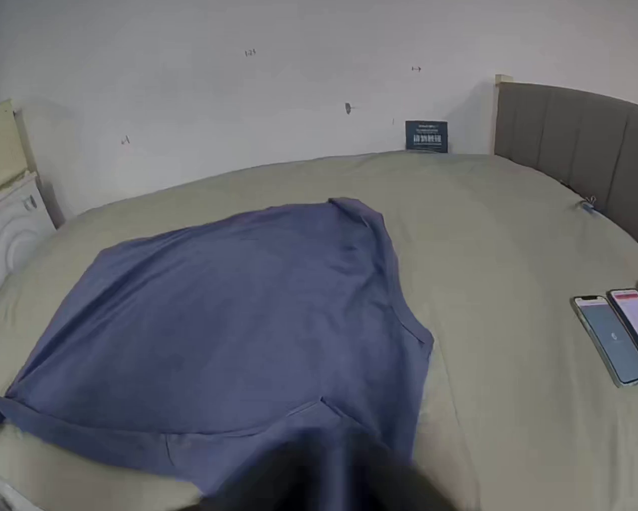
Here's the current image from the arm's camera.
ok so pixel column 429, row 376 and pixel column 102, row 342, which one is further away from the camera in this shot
pixel column 102, row 342
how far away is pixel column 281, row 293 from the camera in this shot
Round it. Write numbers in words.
thirty-six centimetres
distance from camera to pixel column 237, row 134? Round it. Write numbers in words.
one hundred seven centimetres
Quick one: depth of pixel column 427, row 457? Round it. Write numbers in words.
seventeen centimetres
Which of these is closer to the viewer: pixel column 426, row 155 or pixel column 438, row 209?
pixel column 438, row 209
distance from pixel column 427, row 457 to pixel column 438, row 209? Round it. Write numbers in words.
forty-five centimetres
